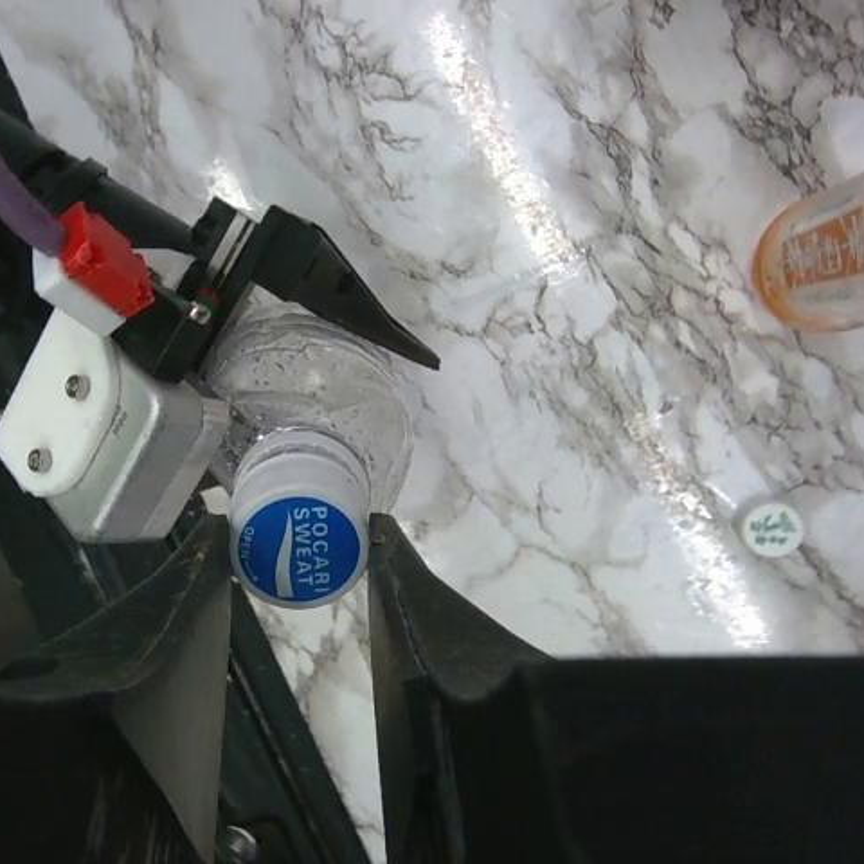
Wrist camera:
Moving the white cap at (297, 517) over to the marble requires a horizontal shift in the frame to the right.
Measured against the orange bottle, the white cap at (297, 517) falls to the left in the image.
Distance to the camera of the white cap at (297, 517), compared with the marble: closer.
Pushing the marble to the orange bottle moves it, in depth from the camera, closer
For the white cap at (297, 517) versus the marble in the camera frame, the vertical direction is down.
